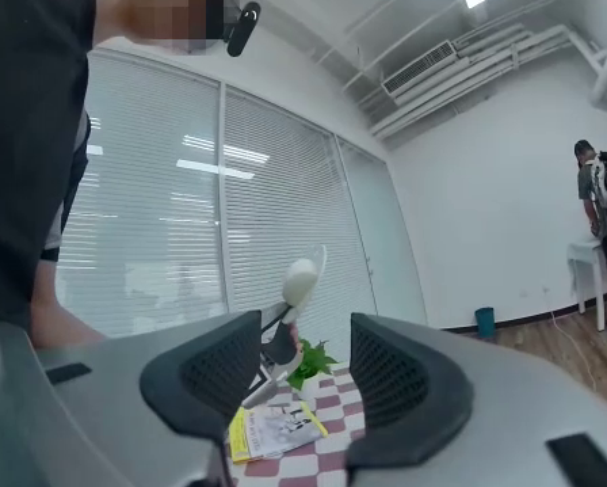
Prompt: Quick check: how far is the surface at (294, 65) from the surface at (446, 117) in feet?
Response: 6.8

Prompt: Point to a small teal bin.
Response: (484, 318)

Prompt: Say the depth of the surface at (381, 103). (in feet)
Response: 7.7

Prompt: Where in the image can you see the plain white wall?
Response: (497, 201)

